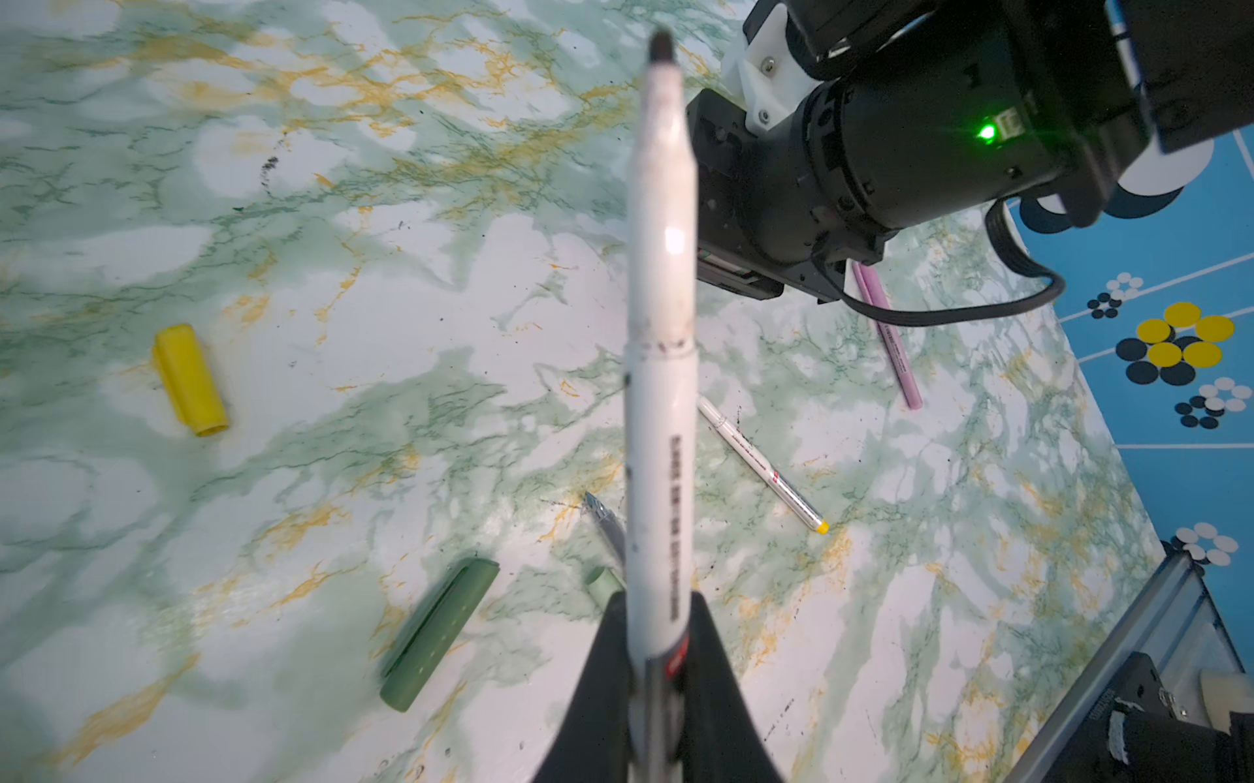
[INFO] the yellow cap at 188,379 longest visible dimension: 4.3 cm
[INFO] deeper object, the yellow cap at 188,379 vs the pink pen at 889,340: the pink pen
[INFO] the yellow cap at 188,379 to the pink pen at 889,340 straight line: 44.3 cm
